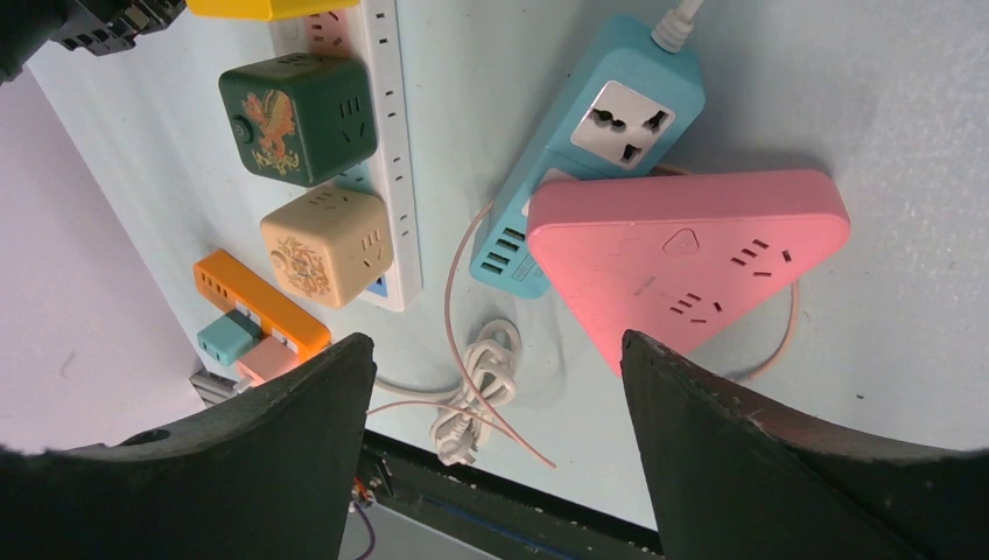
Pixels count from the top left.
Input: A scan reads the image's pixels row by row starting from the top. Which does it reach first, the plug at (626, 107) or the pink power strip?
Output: the plug
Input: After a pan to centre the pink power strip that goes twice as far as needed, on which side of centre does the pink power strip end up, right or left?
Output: left
